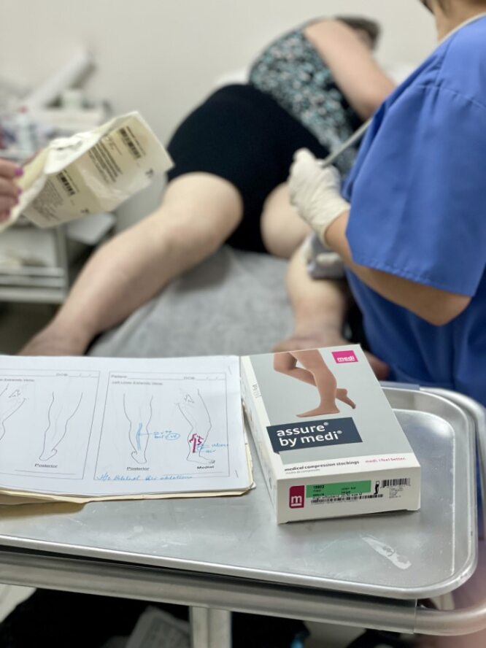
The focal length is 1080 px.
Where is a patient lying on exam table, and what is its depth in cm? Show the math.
Position in the image: (230, 176)
Edge pixels: (55, 352), (376, 28)
Apparent span = √((376 − 55)² + (352 − 28)²) = 456 px
Physical span ≈ 88.5 cm
Distance = focal length × physical span / apparent span = 1080 × 88.5 / 456 = 209.6 cm
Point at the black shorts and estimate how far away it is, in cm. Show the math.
Position in the image: (241, 150)
Edge pixels: (220, 89), (264, 249)
Apparent span = √((264 − 220)² + (249 − 89)²) = 166 px
Physical span ≈ 32.6 cm
Distance = focal length × physical span / apparent span = 1080 × 32.6 / 166 = 212.1 cm
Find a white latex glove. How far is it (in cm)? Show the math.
Position in the image: (315, 192)
Edge pixels: (301, 149), (325, 244)
Apparent span = √((325 − 301)² + (244 − 149)²) = 98 px
Physical span ≈ 15.6 cm
Distance = focal length × physical span / apparent span = 1080 × 15.6 / 98 = 171.9 cm
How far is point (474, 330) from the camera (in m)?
1.51
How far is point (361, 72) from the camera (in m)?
2.19
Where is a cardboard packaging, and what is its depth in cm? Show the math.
Position in the image: (327, 435)
Edge pixels: (261, 355), (388, 509)
Apparent span = √((388 − 261)² + (509 − 355)²) = 200 px
Physical span ≈ 22.9 cm
Distance = focal length × physical span / apparent span = 1080 × 22.9 / 200 = 123.7 cm
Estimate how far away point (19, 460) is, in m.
1.25
